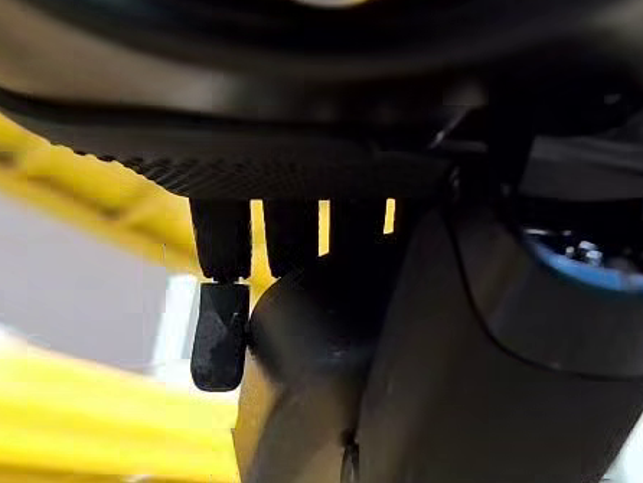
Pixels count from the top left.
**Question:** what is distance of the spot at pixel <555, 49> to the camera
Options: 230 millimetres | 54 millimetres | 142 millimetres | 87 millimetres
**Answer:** 54 millimetres

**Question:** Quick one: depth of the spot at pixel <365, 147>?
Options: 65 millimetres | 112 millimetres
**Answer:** 65 millimetres

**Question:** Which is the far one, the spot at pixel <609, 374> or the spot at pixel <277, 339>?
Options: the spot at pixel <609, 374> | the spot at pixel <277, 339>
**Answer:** the spot at pixel <277, 339>

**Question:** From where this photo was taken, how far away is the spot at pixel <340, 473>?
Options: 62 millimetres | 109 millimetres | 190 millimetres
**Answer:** 109 millimetres

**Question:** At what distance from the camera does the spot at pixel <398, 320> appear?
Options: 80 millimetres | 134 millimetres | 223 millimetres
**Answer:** 80 millimetres

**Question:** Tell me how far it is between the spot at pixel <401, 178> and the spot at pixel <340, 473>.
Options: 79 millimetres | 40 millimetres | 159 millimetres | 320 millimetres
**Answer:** 79 millimetres

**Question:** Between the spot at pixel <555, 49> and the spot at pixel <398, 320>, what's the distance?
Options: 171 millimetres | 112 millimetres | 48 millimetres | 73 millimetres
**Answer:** 48 millimetres

